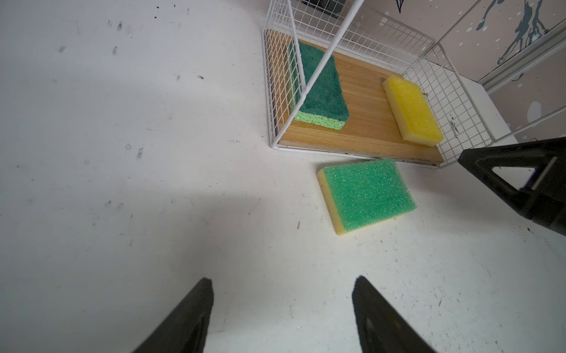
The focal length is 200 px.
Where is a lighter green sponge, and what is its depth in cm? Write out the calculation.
Pixel: (367, 194)
Edge pixels: (356, 163), (377, 222)
Size in pixels = √((377 - 356)² + (222 - 163)²) = 63 px
Actual size ≈ 6.8 cm
Depth = focal length × actual size / size in pixels = 200 × 6.8 / 63 = 21.6 cm
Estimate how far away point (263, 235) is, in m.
0.186
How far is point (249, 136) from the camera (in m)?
0.225
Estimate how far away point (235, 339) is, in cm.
14.7
